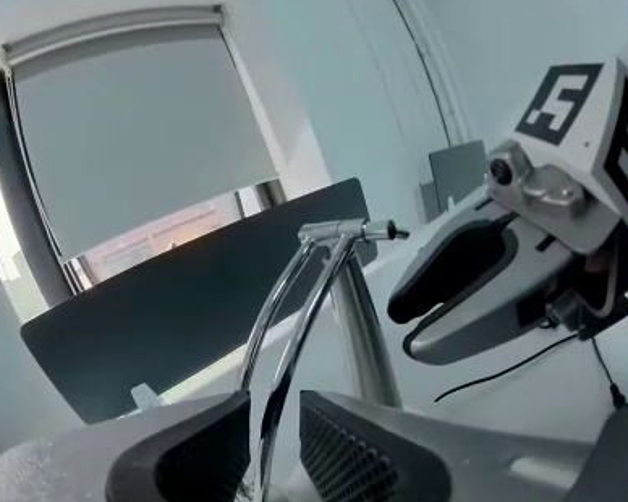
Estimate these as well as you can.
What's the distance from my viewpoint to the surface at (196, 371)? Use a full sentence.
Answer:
The camera sees the surface at (196, 371) at a depth of 0.402 meters.
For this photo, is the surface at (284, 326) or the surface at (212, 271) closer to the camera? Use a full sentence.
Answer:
Of the surface at (284, 326) and the surface at (212, 271), the lower depth value goes to the surface at (212, 271).
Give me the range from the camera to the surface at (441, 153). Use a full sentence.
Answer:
From the look of it, the surface at (441, 153) is 0.915 meters from the camera.
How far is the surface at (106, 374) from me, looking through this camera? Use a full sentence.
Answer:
Looking through the camera, the surface at (106, 374) is about 0.302 meters away.
